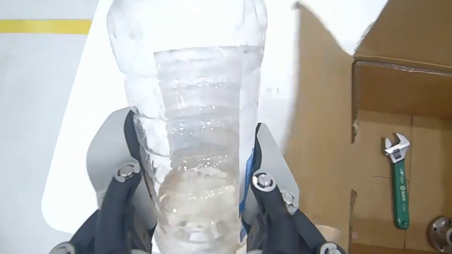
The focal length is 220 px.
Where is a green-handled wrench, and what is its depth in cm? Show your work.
Location: (399, 181)
Opposite edges: (396, 133), (396, 227)
Size in the image = 227 - 133 = 94 px
Physical size ~ 15.5 cm
Distance = focal length * physical size / size in the image = 220 * 15.5 / 94 = 36.3 cm
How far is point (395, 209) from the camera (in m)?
0.331
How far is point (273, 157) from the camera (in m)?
0.104
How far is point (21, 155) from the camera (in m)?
1.074
